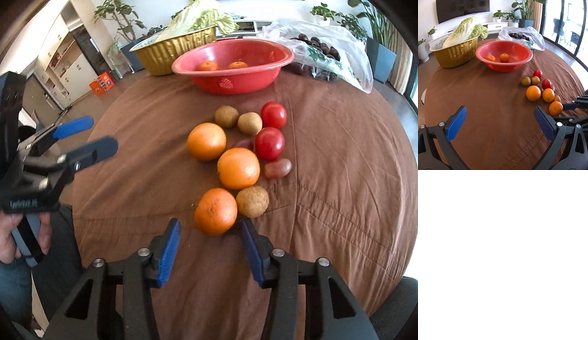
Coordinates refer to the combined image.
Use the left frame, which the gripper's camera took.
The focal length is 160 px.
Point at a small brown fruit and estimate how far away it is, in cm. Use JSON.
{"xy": [252, 202], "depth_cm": 11.3}
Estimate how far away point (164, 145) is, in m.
0.192
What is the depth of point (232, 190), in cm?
13.2
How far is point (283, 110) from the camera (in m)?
0.147
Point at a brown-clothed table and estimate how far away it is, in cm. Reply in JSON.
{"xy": [339, 147], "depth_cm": 13.4}
